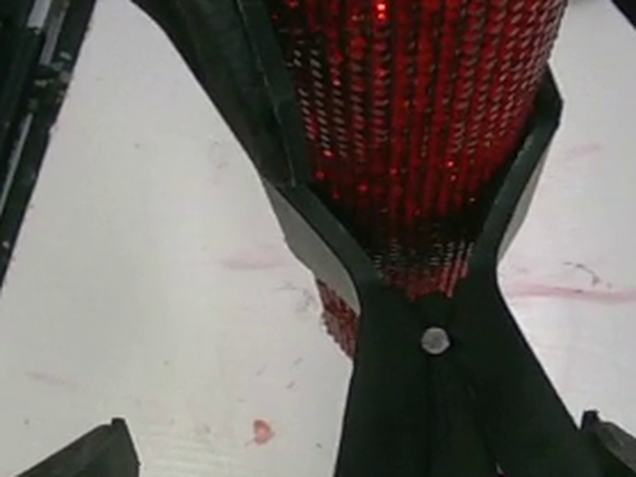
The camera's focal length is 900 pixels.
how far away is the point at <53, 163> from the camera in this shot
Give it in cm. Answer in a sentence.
It's roughly 54.3 cm from the lens.
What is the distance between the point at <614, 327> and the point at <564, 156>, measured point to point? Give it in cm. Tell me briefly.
Best guess: 10.8 cm.
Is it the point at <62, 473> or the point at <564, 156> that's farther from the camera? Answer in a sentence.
That's the point at <564, 156>.
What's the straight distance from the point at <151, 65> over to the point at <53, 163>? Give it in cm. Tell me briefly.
Roughly 8.6 cm.
